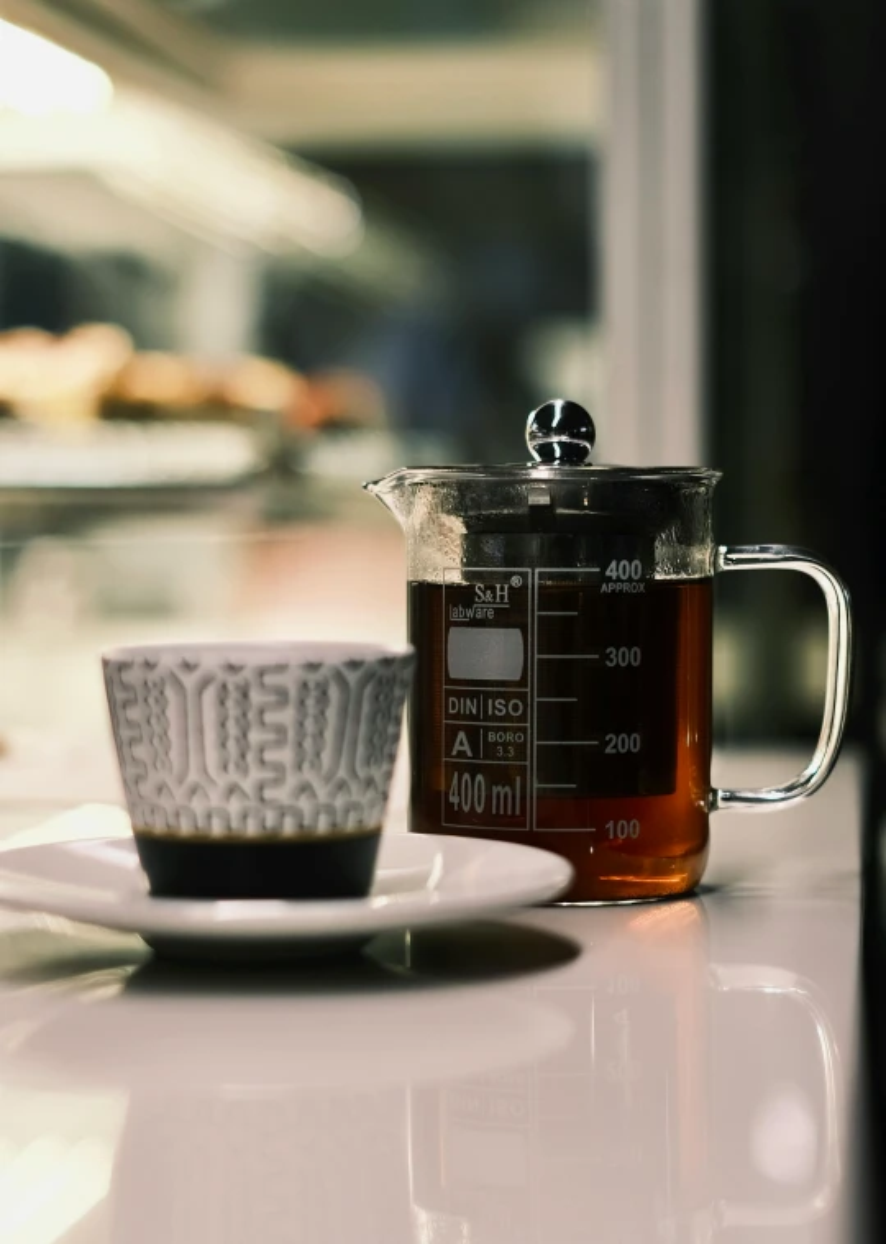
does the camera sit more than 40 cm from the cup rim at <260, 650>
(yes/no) Yes.
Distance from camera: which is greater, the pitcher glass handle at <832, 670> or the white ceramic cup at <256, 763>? The pitcher glass handle.
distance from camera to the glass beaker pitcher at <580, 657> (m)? 0.723 m.
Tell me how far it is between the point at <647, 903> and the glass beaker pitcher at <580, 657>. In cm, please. 7.2 cm.
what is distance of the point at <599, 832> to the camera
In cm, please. 72.2 cm.
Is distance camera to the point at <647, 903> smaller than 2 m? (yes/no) Yes.
